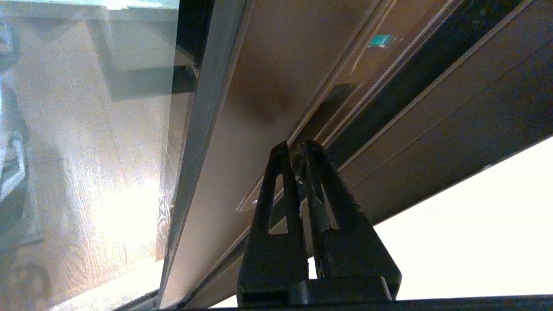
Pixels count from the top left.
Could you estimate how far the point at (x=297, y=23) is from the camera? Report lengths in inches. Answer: 3.7
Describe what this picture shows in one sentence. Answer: A black two-fingered gripper reaches toward a brownish metallic frame with long grooves, with a glass-like pane showing reflections and a wood-look surface on the left and a bright white area at the lower right.
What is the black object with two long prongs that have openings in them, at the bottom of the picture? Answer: It is the gripper, with its two fingers pointing up into the view.
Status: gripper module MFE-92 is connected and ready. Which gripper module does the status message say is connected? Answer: The connected gripper module is MFE-92.
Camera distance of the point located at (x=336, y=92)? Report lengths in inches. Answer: 5.0
